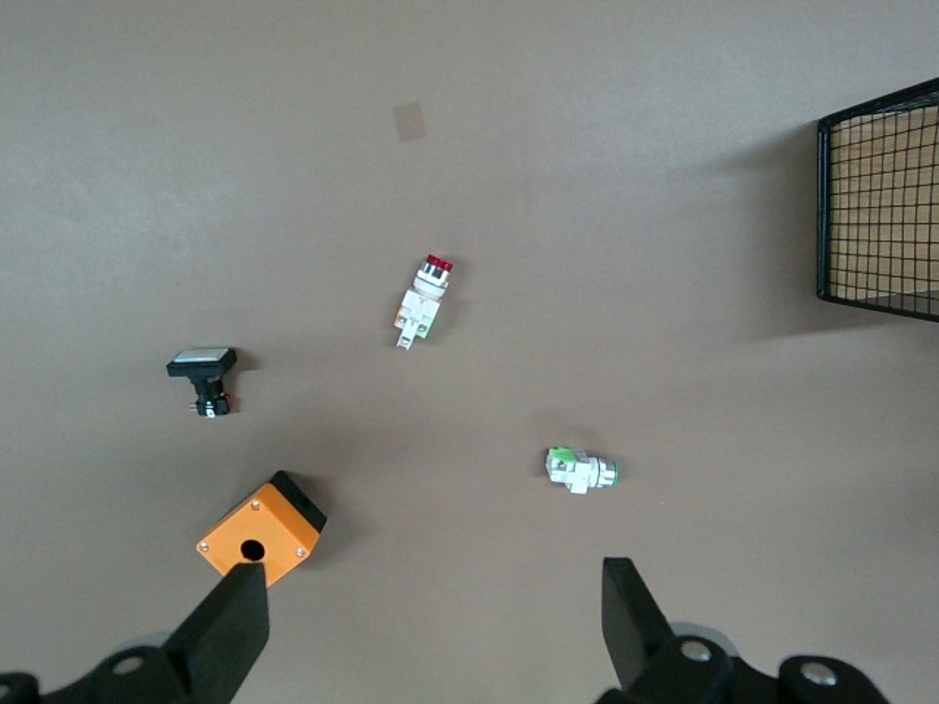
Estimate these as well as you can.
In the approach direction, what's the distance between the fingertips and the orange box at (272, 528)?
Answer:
32.4 cm
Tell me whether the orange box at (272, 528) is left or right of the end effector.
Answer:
left
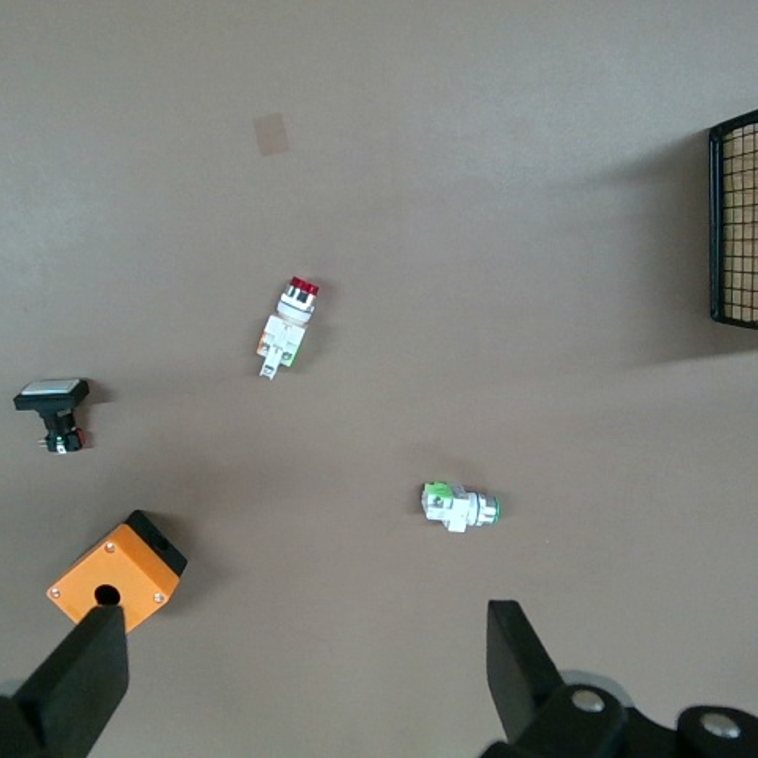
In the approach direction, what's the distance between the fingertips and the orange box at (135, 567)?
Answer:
32.5 cm
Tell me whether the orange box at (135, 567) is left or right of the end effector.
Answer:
left
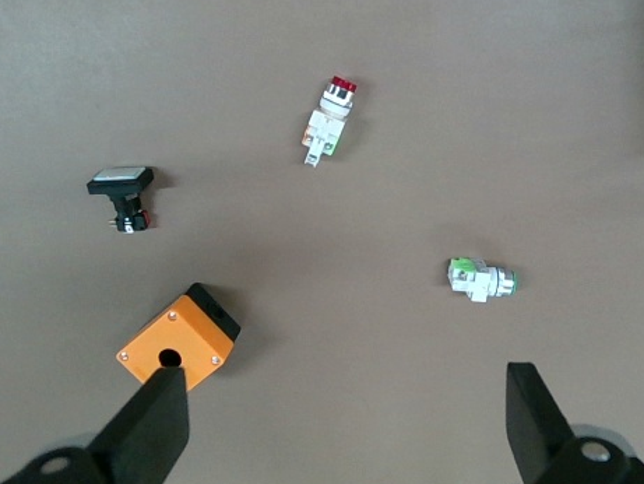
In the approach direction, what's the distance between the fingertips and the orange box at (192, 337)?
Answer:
32.5 cm
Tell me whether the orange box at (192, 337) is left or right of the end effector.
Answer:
left
